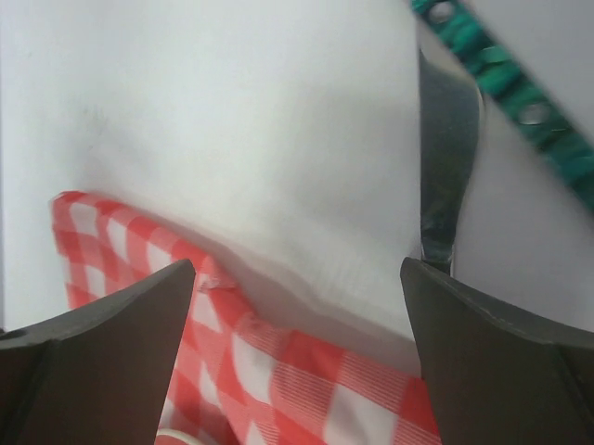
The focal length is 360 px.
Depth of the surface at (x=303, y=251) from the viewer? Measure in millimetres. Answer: 183 millimetres.
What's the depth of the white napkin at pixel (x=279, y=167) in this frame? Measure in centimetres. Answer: 18.7 centimetres.
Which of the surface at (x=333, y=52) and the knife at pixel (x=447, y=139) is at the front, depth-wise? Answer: The knife at pixel (x=447, y=139).
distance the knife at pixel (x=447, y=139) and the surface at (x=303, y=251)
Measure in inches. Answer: 3.4 inches.
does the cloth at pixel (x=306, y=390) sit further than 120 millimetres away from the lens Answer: Yes.
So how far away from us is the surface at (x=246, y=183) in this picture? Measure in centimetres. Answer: 20.3 centimetres.
